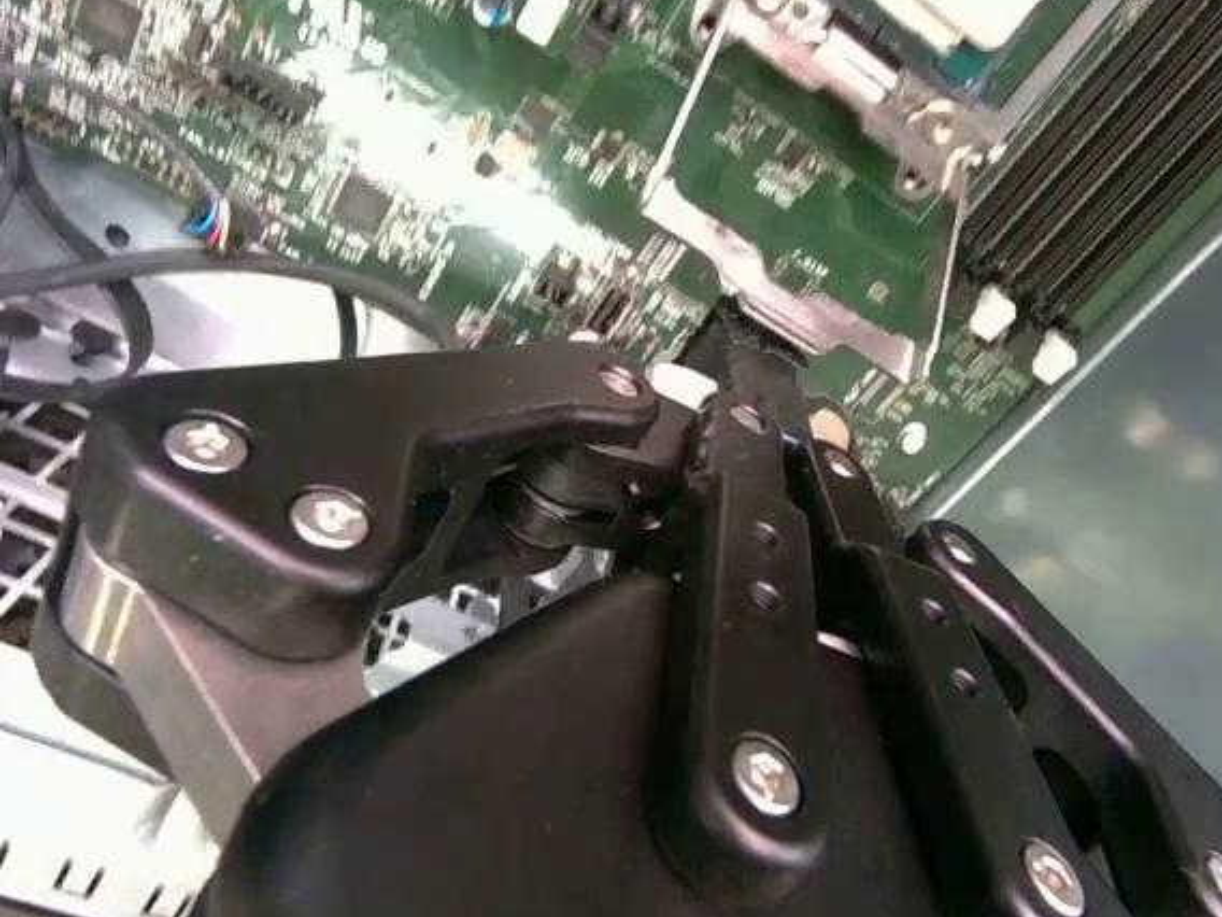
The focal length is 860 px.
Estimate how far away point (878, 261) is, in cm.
20.1
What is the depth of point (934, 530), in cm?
12.3
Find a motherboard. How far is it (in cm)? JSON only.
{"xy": [575, 121], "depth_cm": 18.3}
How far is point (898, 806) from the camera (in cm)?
7.5
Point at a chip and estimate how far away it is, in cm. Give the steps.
Location: (360, 207)
Edges: (339, 193), (385, 216)
Size in the image = √((385 - 339)² + (216 - 193)²) = 51 px
Physical size ≈ 1.1 cm
Distance from the camera = focal length · physical size / size in the image = 860 · 1.1 / 51 = 18.5 cm
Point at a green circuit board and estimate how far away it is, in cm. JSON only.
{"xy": [470, 168], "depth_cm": 18.8}
